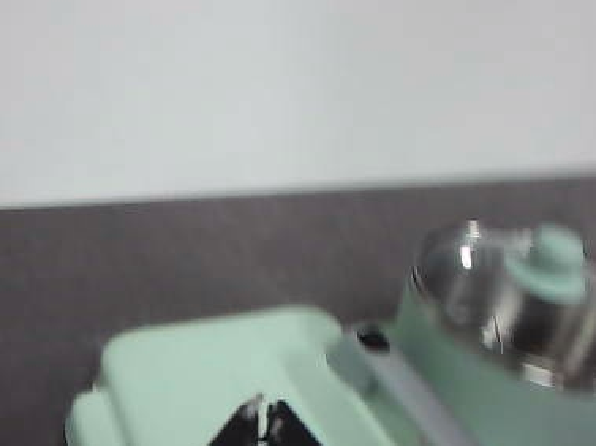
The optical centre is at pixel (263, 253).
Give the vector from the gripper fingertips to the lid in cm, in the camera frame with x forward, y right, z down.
(29.4, 16.8, -0.6)

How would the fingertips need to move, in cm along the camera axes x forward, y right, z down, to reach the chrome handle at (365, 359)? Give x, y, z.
(27.9, 5.9, 3.4)

